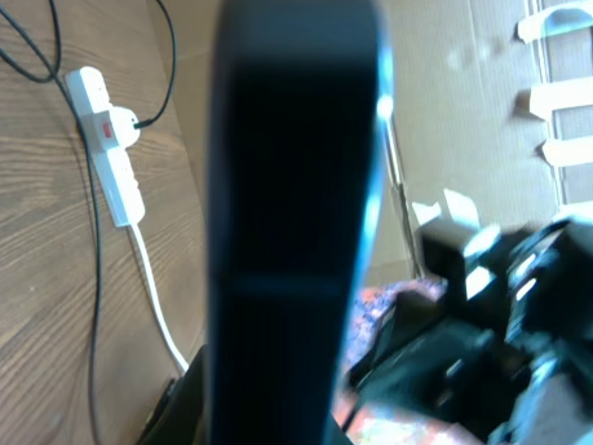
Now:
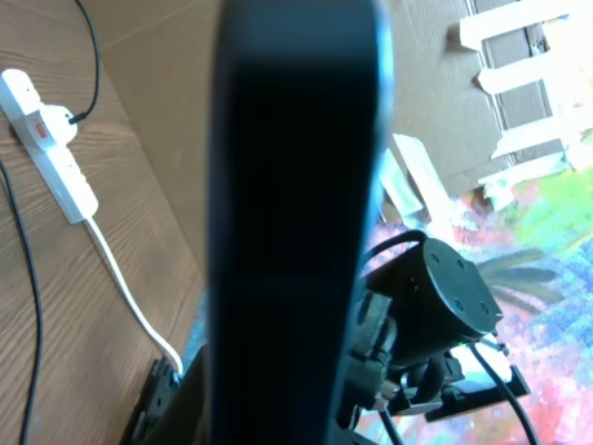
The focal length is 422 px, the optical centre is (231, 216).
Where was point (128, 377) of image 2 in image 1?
[145, 392]
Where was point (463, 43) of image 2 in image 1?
[531, 110]
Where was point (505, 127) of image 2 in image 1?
[565, 201]
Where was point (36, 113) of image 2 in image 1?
[105, 112]
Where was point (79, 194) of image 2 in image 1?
[129, 199]
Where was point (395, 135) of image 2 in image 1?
[446, 190]
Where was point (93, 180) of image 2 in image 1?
[143, 187]
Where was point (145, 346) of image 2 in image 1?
[164, 362]
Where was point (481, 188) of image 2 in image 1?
hidden
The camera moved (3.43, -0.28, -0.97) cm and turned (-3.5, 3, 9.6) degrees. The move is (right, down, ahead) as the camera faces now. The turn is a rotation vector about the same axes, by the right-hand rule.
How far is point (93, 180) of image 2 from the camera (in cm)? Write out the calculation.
In image 1: (143, 187)
Lens distortion: small
With the camera's turn undone = (143, 187) rotated by (3.5, -3, -9.6) degrees = (113, 178)
Shift in x = 113 − 93 = 20 px
Pixels from centre = 113 − 231 = -118 px
Depth = (focal length × move right − pixels from centre × move ahead) / shift = (422 × 3.43 − (-118) × (-0.97)) / 20 = (1447.46 − 114.46) / 20 = 1333 / 20 = 66.7 cm
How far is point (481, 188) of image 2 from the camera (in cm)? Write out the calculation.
In image 1: hidden, so can't triangulate
Depth by eye ≈ 93.0 cm
